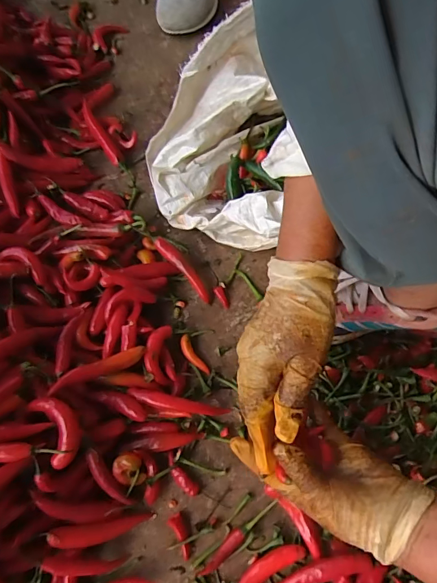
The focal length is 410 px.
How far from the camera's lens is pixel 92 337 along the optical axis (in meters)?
0.489

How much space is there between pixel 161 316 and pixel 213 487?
0.677 ft

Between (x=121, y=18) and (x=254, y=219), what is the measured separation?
47.4cm

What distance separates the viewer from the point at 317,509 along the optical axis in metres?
0.333

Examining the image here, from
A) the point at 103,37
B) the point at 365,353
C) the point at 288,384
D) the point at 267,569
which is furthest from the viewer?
the point at 103,37

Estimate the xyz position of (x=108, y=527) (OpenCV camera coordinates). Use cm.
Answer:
(-11.1, 23.8, 41.6)

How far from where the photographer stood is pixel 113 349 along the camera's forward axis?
477mm

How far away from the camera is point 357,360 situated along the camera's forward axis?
47.5 cm

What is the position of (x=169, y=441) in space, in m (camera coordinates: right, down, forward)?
(-0.054, 0.163, 0.449)

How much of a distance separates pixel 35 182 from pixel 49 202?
0.042 metres

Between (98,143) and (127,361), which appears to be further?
(98,143)

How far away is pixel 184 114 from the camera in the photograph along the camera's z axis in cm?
52.9

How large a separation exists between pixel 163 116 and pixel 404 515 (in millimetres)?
574

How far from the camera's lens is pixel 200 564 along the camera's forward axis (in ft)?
1.377

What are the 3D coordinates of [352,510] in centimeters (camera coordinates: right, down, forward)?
(10.4, 17.1, 32.0)

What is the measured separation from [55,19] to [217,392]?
655 millimetres

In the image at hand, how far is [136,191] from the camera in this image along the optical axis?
22.88 inches

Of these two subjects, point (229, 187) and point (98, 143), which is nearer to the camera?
point (229, 187)

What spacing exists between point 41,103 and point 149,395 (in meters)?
0.430

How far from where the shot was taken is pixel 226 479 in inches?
17.82

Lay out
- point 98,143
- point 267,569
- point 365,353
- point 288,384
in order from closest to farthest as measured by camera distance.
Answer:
point 288,384
point 267,569
point 365,353
point 98,143

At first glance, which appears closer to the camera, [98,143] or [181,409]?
[181,409]

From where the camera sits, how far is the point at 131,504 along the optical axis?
42.9 cm
